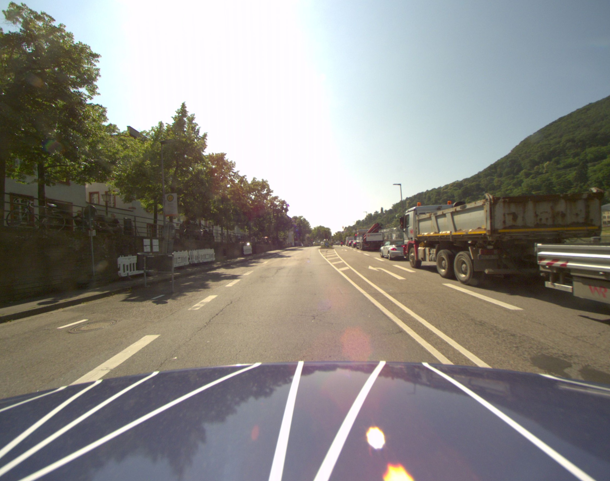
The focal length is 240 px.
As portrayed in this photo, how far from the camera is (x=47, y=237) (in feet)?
25.7

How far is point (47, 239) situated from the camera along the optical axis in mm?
7805

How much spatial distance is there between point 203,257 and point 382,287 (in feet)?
41.5

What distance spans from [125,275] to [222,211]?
12.7m

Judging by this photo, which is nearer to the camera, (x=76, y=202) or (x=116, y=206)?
(x=76, y=202)

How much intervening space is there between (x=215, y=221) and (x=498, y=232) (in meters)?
30.0

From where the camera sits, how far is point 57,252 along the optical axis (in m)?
8.06

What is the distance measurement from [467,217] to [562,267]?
316 centimetres

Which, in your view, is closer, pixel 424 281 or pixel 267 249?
pixel 424 281

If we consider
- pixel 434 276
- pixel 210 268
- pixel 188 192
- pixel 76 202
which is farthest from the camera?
pixel 76 202

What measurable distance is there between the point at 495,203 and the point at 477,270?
6.65ft

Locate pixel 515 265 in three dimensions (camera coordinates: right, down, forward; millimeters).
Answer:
(5790, 673, 6756)

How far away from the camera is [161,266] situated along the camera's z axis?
27.0 feet

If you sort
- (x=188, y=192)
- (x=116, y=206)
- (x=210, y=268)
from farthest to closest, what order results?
(x=116, y=206) > (x=188, y=192) > (x=210, y=268)

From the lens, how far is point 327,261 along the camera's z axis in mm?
18653

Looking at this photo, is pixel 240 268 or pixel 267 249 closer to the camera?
pixel 240 268

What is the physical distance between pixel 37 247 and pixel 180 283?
457 cm

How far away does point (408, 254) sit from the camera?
1303 cm

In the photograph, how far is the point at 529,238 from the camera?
20.2ft

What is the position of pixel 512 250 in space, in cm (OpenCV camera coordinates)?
(578, 28, 683)

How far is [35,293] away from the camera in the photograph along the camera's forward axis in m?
7.36

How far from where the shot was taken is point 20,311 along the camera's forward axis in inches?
246

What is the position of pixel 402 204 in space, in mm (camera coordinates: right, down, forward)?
(10326, -3803, 25814)
